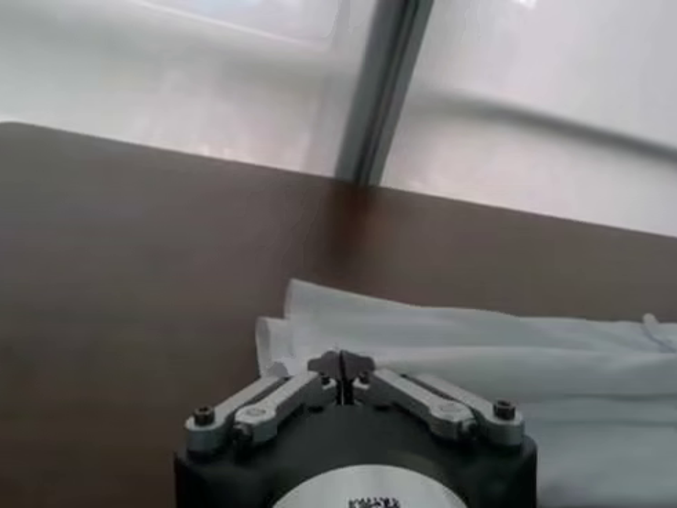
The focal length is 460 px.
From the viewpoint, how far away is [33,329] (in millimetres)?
273

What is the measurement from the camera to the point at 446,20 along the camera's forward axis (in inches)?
31.59

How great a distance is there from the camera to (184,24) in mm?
716

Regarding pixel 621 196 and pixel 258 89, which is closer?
pixel 258 89

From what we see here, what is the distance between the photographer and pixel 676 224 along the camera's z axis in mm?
1101

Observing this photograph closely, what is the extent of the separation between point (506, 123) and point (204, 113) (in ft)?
1.91

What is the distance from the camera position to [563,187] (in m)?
1.00

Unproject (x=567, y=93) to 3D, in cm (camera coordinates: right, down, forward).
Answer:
(45.2, -31.7, 90.8)

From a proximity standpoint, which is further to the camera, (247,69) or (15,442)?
(247,69)

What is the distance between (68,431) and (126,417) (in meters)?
0.03

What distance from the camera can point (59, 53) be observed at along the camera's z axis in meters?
0.69

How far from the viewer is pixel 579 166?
98.7cm

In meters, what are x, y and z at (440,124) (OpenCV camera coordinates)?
(0.197, -0.249, 0.885)

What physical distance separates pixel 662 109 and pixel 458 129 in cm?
45.2

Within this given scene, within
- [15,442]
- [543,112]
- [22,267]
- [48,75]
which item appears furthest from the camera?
[543,112]

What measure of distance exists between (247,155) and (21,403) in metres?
0.66

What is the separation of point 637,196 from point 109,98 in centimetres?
111.4

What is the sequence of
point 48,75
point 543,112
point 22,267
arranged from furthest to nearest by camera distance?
point 543,112, point 48,75, point 22,267

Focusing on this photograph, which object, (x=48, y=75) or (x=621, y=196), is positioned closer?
(x=48, y=75)

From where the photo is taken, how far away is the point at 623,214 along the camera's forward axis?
1.06 m

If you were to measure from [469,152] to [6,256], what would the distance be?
81.3 cm

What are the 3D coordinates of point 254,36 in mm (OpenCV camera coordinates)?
(-141, -362, 751)

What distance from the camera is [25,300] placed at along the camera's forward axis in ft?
0.96
